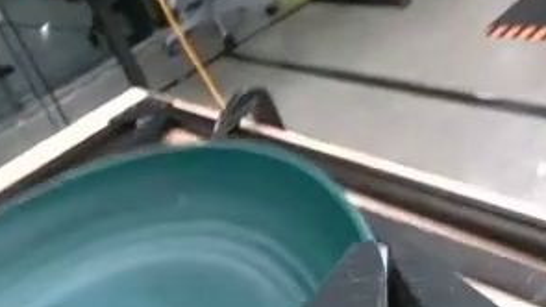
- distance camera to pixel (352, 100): 257 centimeters
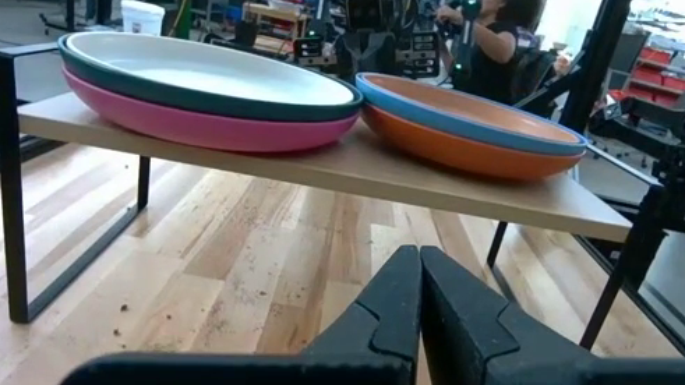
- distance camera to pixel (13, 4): 532 centimeters
